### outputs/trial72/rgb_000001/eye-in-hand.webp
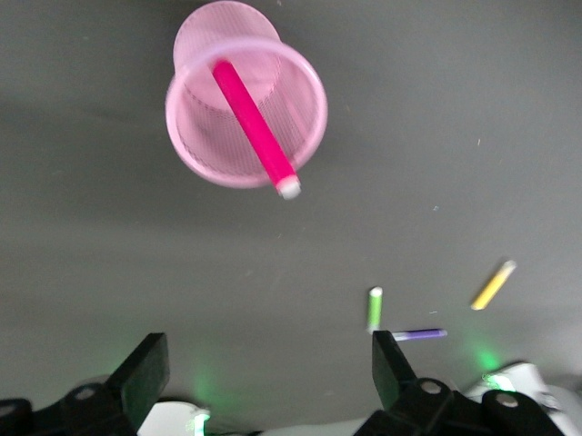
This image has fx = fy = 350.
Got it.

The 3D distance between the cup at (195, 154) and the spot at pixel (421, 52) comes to 214 millimetres.
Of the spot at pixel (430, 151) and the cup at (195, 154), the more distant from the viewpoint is the spot at pixel (430, 151).
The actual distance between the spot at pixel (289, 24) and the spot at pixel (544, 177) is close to 400 millimetres.
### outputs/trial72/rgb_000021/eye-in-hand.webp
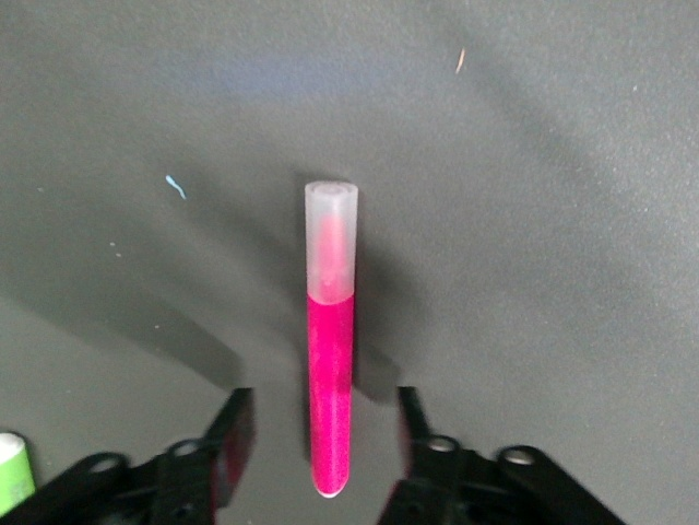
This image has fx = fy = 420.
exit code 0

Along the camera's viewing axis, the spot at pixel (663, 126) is 114 millimetres out.
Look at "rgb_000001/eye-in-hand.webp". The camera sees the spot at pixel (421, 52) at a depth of 297 millimetres.
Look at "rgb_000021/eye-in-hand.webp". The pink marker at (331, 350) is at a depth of 146 millimetres.
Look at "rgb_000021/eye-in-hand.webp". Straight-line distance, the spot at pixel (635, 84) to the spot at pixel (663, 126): 14 millimetres.
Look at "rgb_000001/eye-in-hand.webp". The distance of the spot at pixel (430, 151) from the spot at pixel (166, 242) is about 297 millimetres.
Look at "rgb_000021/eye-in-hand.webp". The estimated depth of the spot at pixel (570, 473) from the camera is 175 millimetres.
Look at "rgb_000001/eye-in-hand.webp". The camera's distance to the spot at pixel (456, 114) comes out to 352 millimetres.
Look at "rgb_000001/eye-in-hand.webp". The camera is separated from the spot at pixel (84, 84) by 249 millimetres.
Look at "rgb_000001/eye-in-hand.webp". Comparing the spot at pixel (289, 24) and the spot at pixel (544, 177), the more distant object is the spot at pixel (544, 177).
